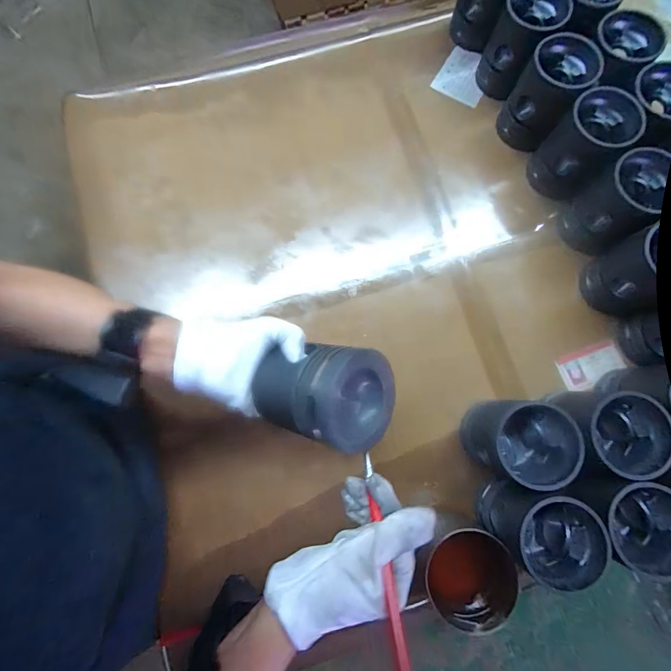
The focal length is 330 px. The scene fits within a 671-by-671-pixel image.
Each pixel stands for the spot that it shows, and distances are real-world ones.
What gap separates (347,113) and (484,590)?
71.2 cm

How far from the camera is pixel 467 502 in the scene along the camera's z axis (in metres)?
0.44

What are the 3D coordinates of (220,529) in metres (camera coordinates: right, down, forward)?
(-0.150, 0.252, 0.429)

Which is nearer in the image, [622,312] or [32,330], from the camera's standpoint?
[32,330]

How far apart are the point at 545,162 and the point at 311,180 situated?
0.36m

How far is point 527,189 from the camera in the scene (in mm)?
539

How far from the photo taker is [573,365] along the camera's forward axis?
474 mm

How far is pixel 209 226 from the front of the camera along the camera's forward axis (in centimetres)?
52.0

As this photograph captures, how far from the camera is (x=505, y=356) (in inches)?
18.21

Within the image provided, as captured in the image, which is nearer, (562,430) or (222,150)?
(562,430)

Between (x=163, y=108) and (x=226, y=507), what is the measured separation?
64.6 centimetres

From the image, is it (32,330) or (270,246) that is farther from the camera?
(270,246)

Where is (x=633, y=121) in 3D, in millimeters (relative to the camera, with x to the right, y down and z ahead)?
(398, -286, 440)

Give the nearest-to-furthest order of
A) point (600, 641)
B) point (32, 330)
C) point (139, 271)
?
point (32, 330) → point (139, 271) → point (600, 641)

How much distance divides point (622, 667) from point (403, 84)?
2277mm

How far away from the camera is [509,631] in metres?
1.27

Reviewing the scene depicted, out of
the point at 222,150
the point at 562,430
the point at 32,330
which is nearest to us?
the point at 32,330

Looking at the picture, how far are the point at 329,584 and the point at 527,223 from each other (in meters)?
0.55

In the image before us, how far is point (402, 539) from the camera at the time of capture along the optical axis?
242 millimetres

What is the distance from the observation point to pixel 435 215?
1.679ft

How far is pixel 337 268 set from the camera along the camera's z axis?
50.4 cm

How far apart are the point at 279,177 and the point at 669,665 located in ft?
7.17

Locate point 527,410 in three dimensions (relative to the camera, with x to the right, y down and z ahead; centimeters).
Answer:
(22.6, 8.8, 38.7)
